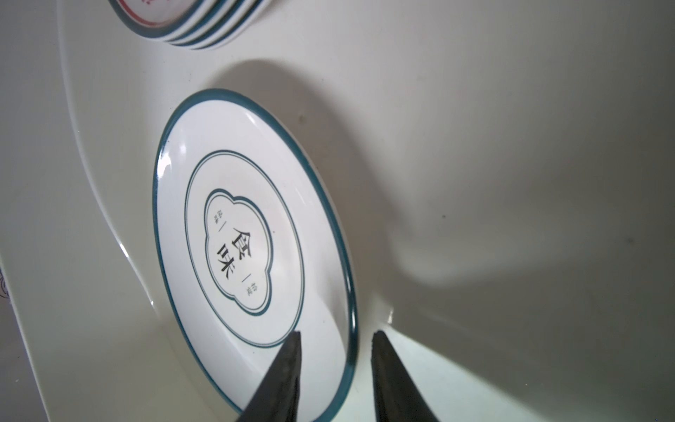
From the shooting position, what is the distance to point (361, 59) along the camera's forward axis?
83 mm

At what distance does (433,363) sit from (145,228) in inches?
8.77

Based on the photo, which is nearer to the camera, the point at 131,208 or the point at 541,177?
the point at 541,177

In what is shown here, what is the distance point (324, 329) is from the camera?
116 mm

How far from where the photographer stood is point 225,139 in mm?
128

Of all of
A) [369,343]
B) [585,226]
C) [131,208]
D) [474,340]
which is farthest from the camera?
[131,208]

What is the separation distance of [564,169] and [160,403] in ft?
0.926

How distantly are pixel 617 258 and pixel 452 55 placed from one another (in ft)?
0.218

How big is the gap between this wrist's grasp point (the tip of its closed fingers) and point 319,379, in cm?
4.4

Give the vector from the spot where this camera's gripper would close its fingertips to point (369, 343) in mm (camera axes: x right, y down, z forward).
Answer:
(16, 8, 15)

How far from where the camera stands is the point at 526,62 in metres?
0.062

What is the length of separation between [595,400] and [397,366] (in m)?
0.056

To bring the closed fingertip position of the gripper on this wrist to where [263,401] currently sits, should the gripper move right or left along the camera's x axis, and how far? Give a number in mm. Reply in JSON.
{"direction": "left", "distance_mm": 18}

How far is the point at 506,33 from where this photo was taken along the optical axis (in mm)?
63

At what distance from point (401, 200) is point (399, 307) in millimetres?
42

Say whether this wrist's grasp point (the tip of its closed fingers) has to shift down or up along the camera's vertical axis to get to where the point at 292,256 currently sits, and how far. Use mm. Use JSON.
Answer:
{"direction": "up", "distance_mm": 27}

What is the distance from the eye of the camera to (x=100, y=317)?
0.606ft

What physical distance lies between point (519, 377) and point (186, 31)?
0.565ft

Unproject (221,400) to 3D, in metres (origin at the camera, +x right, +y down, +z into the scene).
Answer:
(-0.092, 0.146, 0.190)

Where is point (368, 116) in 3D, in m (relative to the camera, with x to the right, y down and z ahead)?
(0.012, -0.031, 0.086)

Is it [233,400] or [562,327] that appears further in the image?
[233,400]

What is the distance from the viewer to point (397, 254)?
3.69 inches

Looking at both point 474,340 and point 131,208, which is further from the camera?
point 131,208

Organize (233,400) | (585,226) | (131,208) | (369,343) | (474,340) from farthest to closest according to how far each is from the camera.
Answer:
1. (131,208)
2. (233,400)
3. (369,343)
4. (474,340)
5. (585,226)

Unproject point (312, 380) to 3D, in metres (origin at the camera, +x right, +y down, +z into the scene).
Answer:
(-0.012, 0.085, 0.125)

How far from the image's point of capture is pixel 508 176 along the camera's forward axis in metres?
0.069

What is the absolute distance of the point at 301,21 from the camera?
94mm
